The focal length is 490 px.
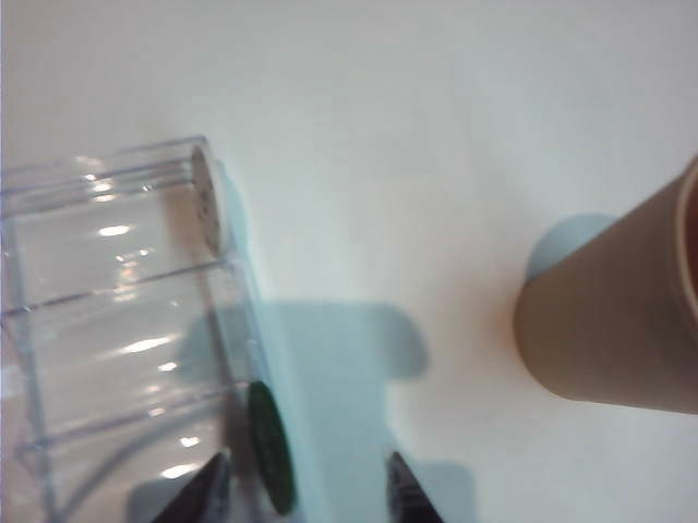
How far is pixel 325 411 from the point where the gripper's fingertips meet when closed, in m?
0.078

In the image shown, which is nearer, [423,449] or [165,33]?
[423,449]

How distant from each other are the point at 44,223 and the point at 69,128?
0.128ft

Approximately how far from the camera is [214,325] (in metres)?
0.172

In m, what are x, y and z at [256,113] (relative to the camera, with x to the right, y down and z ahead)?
(-0.040, -0.059, 0.201)

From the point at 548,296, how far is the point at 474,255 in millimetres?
37

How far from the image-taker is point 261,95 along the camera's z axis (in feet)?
0.669

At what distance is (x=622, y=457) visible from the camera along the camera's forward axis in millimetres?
189

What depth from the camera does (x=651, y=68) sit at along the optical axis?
0.250m

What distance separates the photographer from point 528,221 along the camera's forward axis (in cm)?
21.1

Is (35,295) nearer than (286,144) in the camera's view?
Yes

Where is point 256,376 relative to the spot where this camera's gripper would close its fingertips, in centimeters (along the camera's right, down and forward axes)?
(-2.5, 0.3, 7.4)

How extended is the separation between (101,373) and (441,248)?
0.424ft

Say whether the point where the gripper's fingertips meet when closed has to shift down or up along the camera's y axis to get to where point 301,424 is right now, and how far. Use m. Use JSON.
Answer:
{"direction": "down", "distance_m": 0.019}

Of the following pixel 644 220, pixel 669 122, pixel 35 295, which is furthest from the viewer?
pixel 669 122

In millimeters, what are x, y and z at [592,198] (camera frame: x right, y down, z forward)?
(105, -27, 220)

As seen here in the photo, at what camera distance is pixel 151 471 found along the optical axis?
0.157 metres

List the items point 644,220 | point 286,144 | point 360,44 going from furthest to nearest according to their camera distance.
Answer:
point 360,44 > point 286,144 > point 644,220

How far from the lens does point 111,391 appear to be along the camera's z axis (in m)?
0.160

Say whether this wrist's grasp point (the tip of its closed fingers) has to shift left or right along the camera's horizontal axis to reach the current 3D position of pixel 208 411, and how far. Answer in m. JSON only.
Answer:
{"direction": "left", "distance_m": 0.039}

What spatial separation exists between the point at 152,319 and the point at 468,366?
0.377 feet

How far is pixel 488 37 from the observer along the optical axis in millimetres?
236

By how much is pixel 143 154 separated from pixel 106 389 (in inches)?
3.37

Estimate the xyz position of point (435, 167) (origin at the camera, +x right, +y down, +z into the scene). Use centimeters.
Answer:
(3.4, -3.9, 21.0)

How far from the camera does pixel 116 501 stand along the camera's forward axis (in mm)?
152

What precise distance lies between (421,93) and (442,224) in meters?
0.062

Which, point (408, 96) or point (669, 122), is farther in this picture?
point (669, 122)
